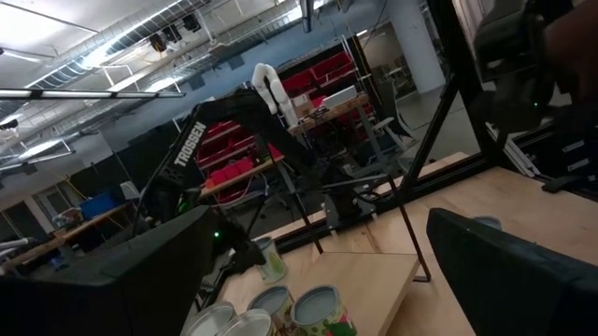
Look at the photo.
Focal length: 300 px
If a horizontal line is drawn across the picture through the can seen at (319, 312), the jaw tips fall above it.
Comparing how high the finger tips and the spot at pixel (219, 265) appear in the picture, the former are higher.
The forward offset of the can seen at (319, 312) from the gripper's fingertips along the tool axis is 0.187 metres.
